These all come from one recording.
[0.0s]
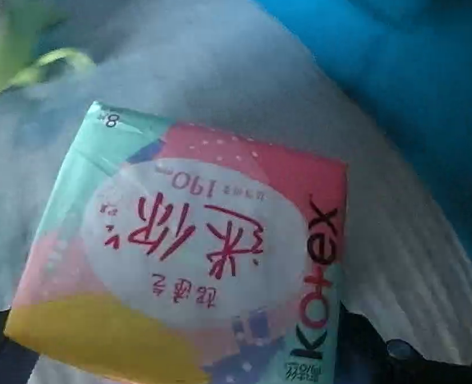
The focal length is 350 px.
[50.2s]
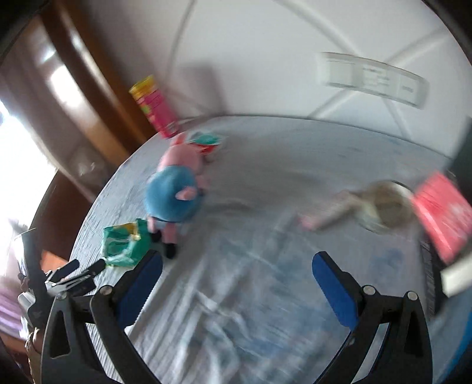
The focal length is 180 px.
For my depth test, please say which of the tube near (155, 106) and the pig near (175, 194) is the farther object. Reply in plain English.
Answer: The tube is more distant.
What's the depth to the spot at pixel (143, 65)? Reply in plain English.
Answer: Around 0.411 m.
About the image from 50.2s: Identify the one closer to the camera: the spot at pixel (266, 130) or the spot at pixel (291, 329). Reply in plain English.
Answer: Going with the spot at pixel (291, 329).
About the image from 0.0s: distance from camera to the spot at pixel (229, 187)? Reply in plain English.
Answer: Close to 0.085 m.
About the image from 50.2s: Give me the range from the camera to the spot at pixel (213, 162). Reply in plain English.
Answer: 0.390 m, roughly.
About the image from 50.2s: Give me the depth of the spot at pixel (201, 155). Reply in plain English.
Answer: Close to 0.388 m.
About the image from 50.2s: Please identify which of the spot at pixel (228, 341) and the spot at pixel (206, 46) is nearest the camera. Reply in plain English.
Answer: the spot at pixel (228, 341)
